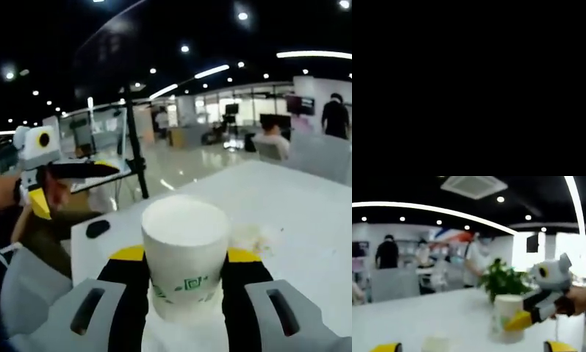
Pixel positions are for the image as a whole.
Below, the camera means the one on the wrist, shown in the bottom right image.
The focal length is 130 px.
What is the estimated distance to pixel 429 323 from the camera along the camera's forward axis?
613mm

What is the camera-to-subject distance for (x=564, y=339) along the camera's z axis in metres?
0.43

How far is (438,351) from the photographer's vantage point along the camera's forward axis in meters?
0.30

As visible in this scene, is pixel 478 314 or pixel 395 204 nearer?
pixel 478 314

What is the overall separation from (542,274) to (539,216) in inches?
182.60

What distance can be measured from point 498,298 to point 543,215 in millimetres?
4641

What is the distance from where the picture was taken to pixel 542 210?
341.4cm

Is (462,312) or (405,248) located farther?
(405,248)

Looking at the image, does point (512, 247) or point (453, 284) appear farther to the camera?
point (512, 247)

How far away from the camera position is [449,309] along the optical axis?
2.728ft

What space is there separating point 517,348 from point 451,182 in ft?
8.36

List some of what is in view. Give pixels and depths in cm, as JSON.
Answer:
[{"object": "held cup", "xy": [507, 312], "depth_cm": 21.1}, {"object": "green potted plant", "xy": [502, 278], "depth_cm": 77.2}, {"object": "table", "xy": [376, 321], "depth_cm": 55.0}, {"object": "loose paper cup", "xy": [435, 349], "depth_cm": 31.3}]

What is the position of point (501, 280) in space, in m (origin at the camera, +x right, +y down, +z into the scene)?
(0.192, 0.096, 0.752)

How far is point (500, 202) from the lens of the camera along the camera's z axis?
3537 mm

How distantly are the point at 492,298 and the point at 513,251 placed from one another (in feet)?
19.43

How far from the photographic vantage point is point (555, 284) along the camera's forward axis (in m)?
0.22

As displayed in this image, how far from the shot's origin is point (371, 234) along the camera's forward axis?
379.9 cm

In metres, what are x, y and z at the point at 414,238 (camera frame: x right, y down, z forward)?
(-2.138, -1.062, 4.893)
